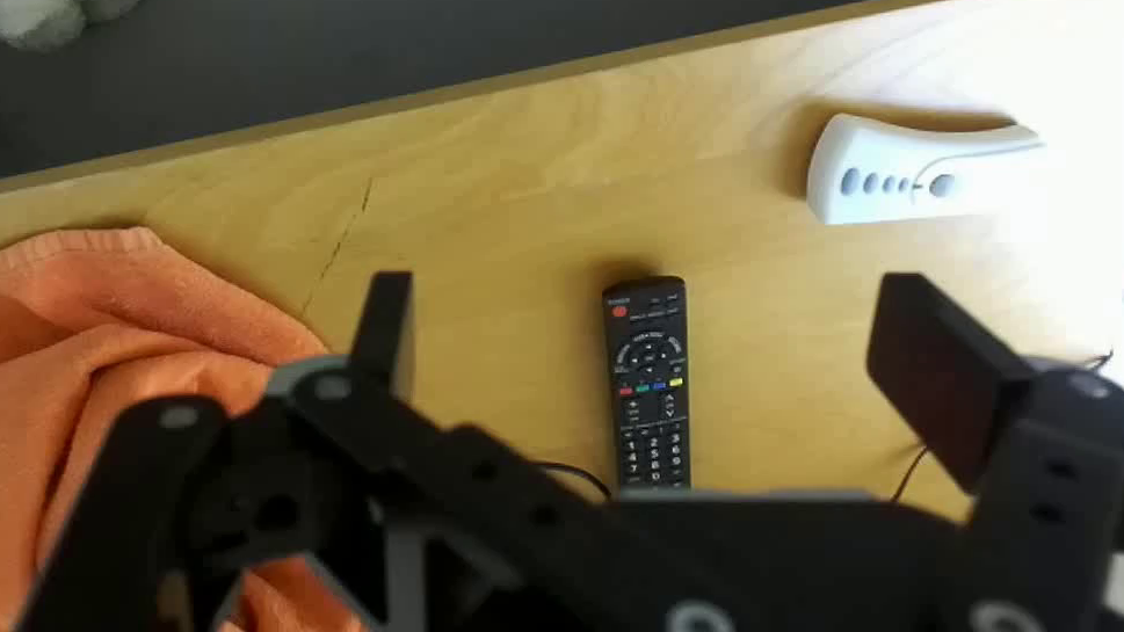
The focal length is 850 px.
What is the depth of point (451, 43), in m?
0.678
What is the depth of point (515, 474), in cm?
9.0
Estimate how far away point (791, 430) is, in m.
0.599
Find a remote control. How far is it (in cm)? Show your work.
Pixel: (644, 305)
Endpoints: (611, 383), (685, 381)
Size in pixels = sqrt((685 - 611)**2 + (383 - 381)**2) = 74 px
Actual size ~ 4.7 cm
Depth = focal length * actual size / size in pixels = 850 * 4.7 / 74 = 54.0 cm
